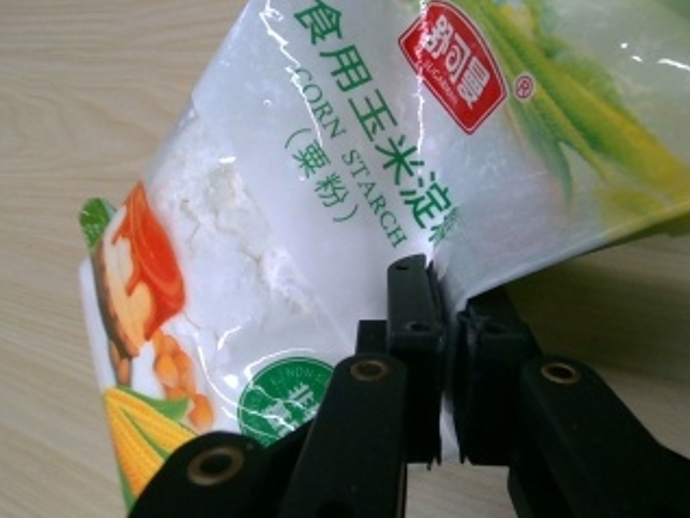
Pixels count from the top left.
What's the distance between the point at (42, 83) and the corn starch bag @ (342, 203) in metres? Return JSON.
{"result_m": 0.238}
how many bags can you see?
there's just one bag.
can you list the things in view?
corn starch bag, black gripper, wood-look surface
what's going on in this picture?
a black gripper is pinching a plastic bag of corn starch above a light wood-look surface.
